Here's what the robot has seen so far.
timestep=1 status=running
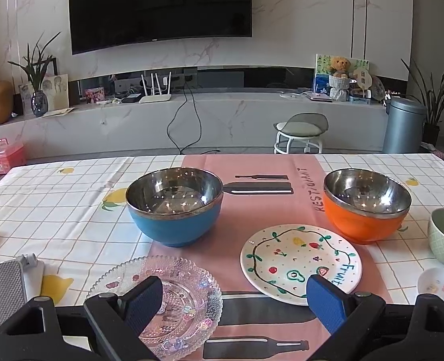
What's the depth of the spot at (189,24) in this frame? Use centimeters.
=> Around 164.1 centimeters.
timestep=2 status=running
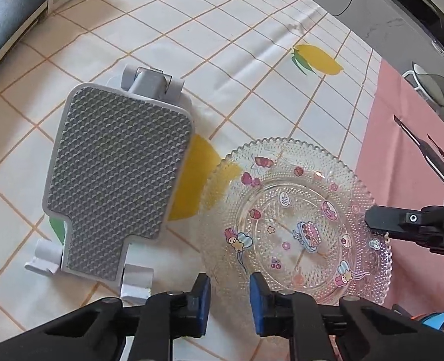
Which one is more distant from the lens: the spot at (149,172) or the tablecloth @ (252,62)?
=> The tablecloth @ (252,62).
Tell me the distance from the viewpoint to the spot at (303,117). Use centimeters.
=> Around 26.0 centimeters.
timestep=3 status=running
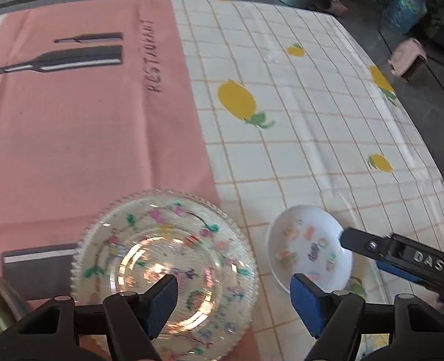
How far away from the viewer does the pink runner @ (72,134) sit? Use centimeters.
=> Around 27.2 centimeters.
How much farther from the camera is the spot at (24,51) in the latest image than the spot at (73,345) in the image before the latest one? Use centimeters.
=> 25.2 centimeters.
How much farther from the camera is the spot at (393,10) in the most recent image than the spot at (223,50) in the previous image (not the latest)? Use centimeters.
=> 156.1 centimeters.
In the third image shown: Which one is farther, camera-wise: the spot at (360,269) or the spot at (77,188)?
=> The spot at (360,269).
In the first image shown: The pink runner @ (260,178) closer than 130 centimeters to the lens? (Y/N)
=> Y.
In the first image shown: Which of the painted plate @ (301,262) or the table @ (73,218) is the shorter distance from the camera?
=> The painted plate.
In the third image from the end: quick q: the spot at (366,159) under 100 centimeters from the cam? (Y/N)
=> Y.
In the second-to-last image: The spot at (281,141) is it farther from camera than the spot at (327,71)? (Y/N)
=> N.
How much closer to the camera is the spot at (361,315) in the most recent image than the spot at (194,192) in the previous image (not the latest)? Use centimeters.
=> 10.8 centimeters.
